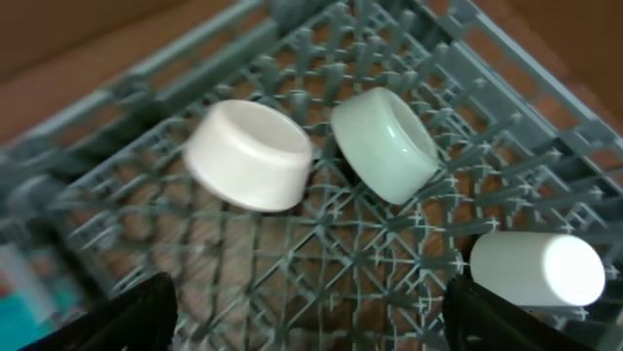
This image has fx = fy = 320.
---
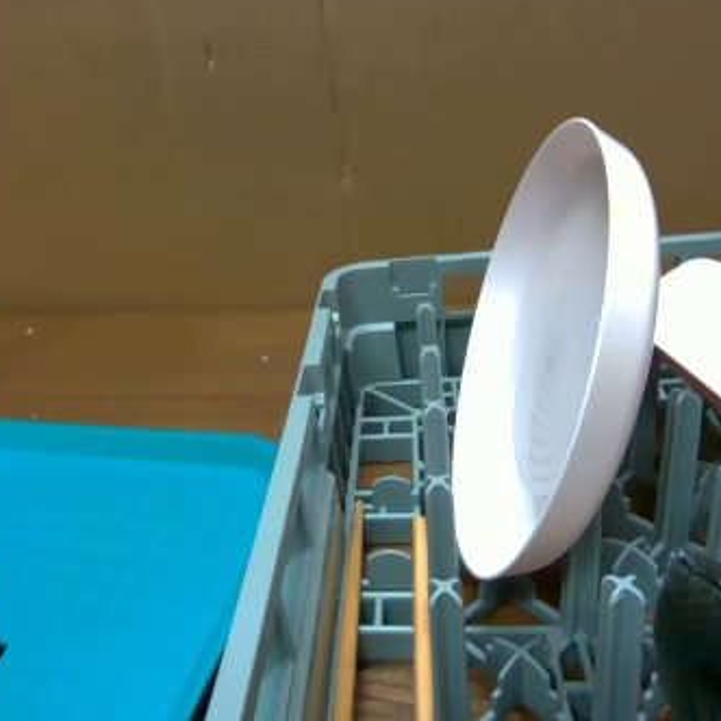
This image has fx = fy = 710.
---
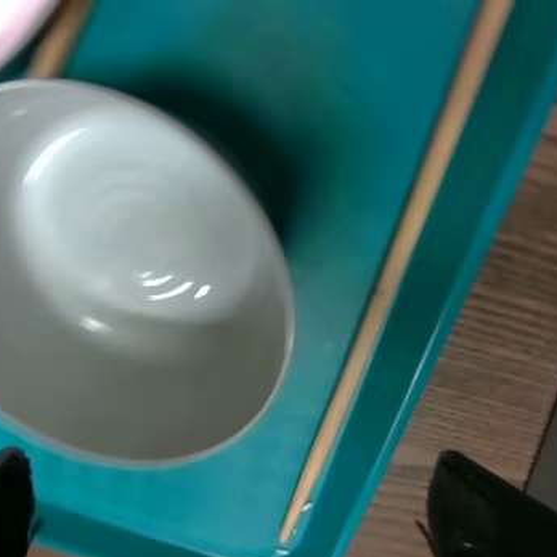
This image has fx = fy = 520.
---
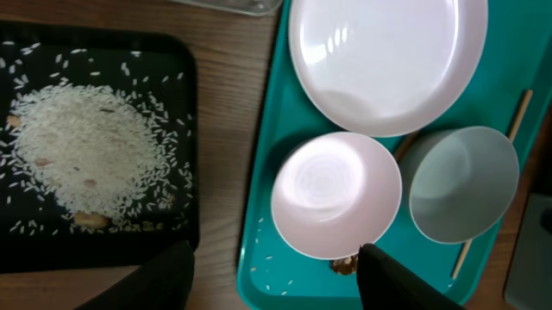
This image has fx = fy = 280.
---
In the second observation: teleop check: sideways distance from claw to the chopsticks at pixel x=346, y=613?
11 millimetres to the right
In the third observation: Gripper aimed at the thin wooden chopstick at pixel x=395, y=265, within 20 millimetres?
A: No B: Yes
A
